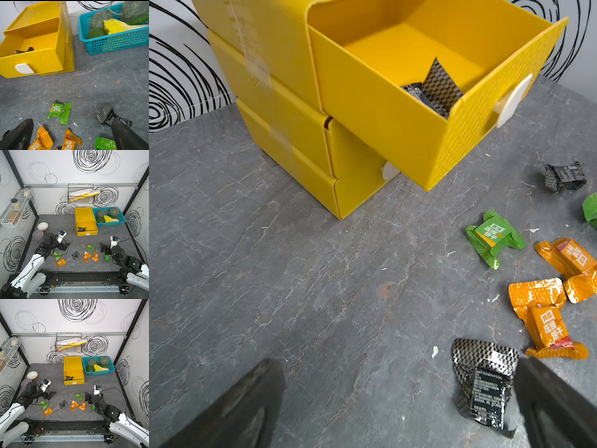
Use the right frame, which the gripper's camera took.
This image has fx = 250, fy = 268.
**Question:** Report the distance the black checkered foil packet at (484, 382) lies ahead of the fingertips along the gripper's heading. I need it in m.
**Answer:** 0.092

**Question:** For alignment with the black checkered foil packet at (484, 382), how should the TCP move sideways and vertically in the tool frame in m? Positive means left and up.
**Answer:** [-0.086, -0.150]

